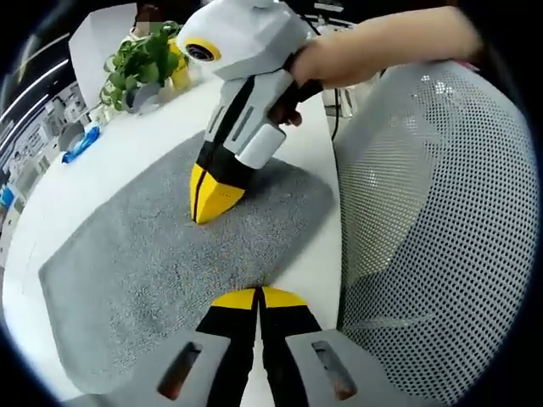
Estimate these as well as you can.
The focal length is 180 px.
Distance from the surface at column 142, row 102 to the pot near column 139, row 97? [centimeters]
The distance is about 2.0 centimeters.
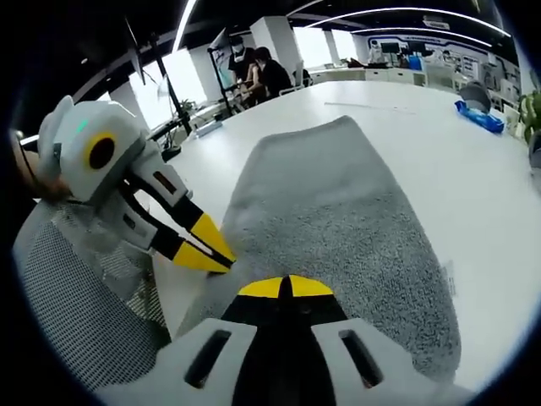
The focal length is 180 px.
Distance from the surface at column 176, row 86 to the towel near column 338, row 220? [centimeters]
The distance is about 489.0 centimeters.
